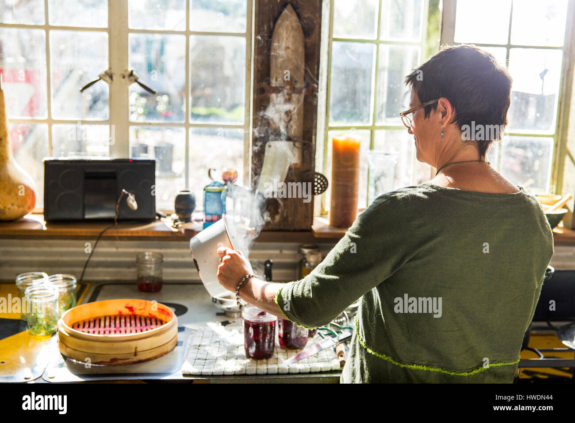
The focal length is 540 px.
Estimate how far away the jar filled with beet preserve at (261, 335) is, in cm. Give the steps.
Opposite edges: (255, 306), (255, 359)
Actual size across the view ≈ 16.6 cm
Apparent size = 359 − 306 = 53 px
Depth = focal length × actual size / apparent size = 540 × 16.6 / 53 = 169.1 cm
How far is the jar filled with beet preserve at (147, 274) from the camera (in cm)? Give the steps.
Opposite edges: (149, 251), (149, 292)
Actual size across the view ≈ 17.0 cm
Apparent size = 292 − 251 = 41 px
Depth = focal length × actual size / apparent size = 540 × 17.0 / 41 = 223.9 cm
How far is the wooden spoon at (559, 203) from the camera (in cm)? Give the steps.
Opposite edges: (546, 211), (570, 194)
Actual size across the view ≈ 12.7 cm
Apparent size = √((570 − 546)² + (211 − 194)²) = 29 px
Depth = focal length × actual size / apparent size = 540 × 12.7 / 29 = 236.5 cm
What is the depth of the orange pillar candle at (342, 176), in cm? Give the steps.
Opposite edges: (346, 136), (343, 227)
Actual size across the view ≈ 38.8 cm
Apparent size = √((346 − 343)² + (227 − 136)²) = 91 px
Depth = focal length × actual size / apparent size = 540 × 38.8 / 91 = 230.2 cm
